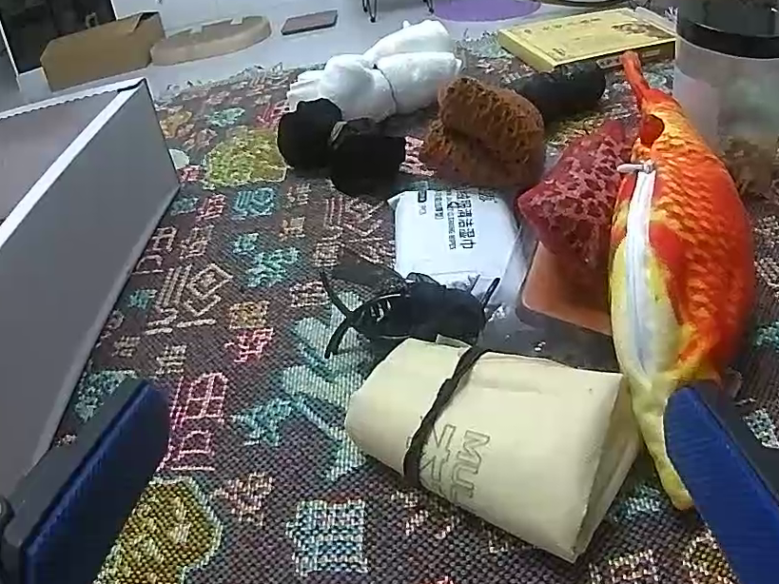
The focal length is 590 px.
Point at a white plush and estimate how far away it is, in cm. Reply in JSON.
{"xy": [402, 74], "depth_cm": 49.7}
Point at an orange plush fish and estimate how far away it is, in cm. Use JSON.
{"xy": [682, 242], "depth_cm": 21.7}
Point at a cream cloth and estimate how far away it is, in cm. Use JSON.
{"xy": [535, 443], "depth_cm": 20.1}
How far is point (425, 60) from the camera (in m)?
0.500
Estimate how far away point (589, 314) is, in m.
0.274
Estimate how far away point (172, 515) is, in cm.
22.7
